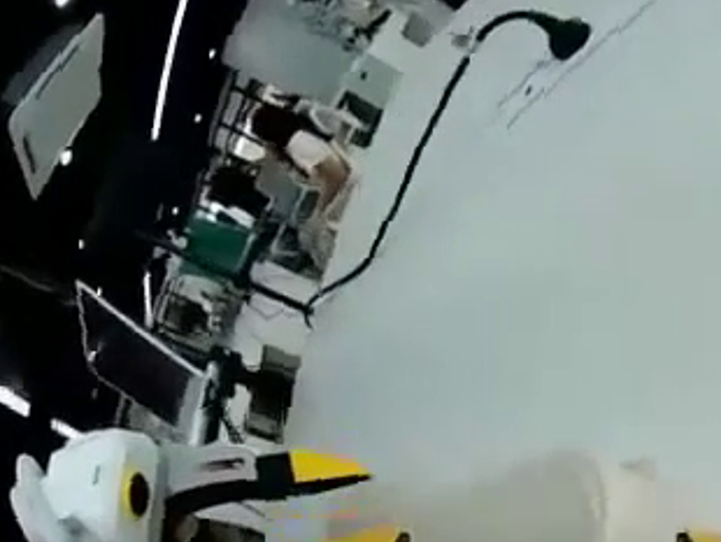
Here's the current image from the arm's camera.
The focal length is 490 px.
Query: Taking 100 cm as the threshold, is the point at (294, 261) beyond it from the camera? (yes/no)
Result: yes
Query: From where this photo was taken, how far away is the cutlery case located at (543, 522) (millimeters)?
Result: roughly 177 mm
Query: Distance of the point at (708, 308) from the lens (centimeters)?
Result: roughly 14.4 cm
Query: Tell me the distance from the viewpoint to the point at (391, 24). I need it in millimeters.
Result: roughly 3805 mm
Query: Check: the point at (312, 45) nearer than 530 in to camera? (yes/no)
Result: yes
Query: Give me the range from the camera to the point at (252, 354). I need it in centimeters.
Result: roughly 223.8 cm
